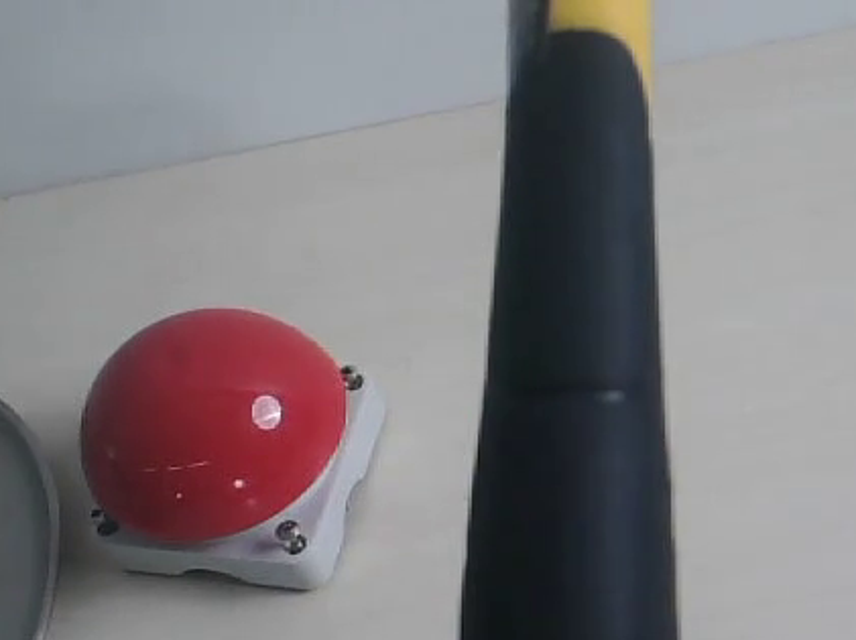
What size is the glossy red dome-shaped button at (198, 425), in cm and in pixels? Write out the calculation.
Actual size: about 8.4 cm
Opposite edges: (82, 425), (344, 425)
Size in pixels = 344 - 82 = 262 px
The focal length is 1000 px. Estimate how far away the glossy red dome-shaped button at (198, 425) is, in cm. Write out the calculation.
Depth = focal length * actual size / size in pixels = 1000 * 8.4 / 262 = 32.1 cm
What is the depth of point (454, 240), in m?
0.447
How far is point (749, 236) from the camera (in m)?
0.420
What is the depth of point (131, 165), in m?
0.501
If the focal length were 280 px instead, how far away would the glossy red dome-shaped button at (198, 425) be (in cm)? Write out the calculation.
Depth = focal length * actual size / size in pixels = 280 * 8.4 / 262 = 9.0 cm
